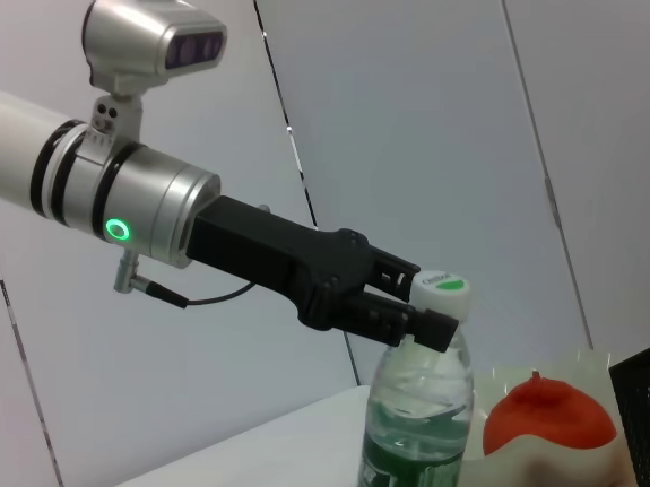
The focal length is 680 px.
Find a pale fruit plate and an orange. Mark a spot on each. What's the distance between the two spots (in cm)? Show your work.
Pale fruit plate: at (563, 480), depth ≈ 43.4 cm
Orange: at (546, 417), depth ≈ 45.8 cm
Difference across the image ≈ 3.5 cm
Depth difference = 45.8 − 43.4 = 2.4 cm
Total distance = √(difference across the image² + depth difference²) = √(3.5² + 2.4²) = 4.2 cm
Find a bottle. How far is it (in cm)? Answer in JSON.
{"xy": [413, 453], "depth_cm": 37.4}
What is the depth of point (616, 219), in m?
0.589
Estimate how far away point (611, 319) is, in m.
0.619
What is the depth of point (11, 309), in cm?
78.5
